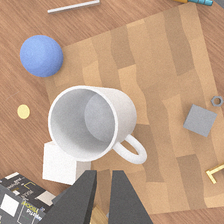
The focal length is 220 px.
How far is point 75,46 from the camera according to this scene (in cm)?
33.1

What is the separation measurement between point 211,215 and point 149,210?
0.270ft

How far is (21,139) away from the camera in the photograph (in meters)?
0.38

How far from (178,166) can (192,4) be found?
209mm

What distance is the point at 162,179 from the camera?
304 millimetres

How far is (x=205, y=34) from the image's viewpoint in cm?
27.6

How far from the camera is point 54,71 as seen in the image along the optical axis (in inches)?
12.27

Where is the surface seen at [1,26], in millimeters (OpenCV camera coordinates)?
(-178, -138, 371)

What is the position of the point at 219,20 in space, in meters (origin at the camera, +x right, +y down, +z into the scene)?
(0.133, -0.113, 0.270)

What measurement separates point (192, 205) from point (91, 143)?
0.520ft

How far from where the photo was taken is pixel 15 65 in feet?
1.21

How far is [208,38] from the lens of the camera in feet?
0.90

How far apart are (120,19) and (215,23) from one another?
124 mm

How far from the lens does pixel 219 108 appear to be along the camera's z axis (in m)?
0.28

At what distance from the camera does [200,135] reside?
0.28m

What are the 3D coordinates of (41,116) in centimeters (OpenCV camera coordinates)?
(-11.1, 0.6, 36.0)
